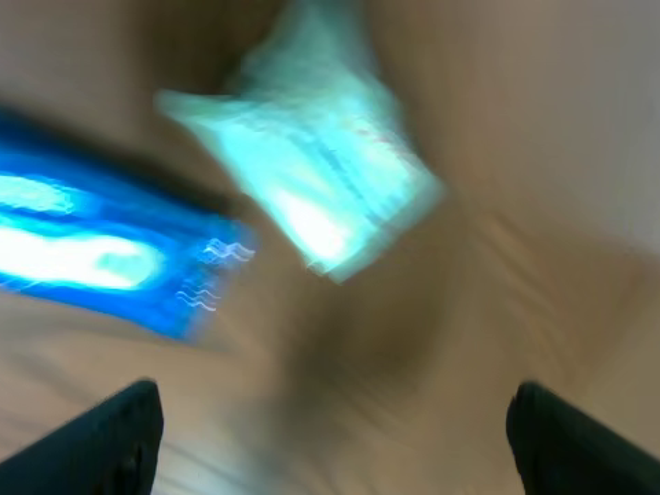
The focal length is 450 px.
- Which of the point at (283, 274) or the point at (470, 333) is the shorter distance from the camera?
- the point at (283, 274)
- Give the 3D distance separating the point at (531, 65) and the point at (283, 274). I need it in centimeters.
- 20.7 centimeters
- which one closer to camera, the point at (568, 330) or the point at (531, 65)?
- the point at (531, 65)
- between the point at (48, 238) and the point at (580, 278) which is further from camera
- the point at (580, 278)
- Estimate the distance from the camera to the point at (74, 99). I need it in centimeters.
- 15.6 centimeters
